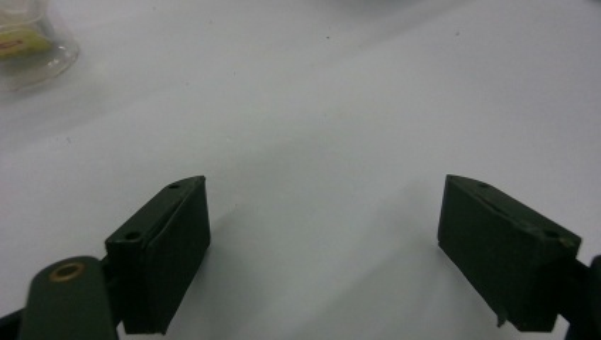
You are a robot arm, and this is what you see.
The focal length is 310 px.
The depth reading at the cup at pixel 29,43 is fourteen centimetres.
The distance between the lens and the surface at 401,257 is ten centimetres.
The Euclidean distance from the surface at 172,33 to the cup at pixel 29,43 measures six centimetres.
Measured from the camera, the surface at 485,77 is sixteen centimetres away.
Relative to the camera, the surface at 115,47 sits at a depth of sixteen centimetres.
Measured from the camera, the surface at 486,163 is thirteen centimetres away.
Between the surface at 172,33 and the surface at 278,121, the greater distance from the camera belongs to the surface at 172,33.
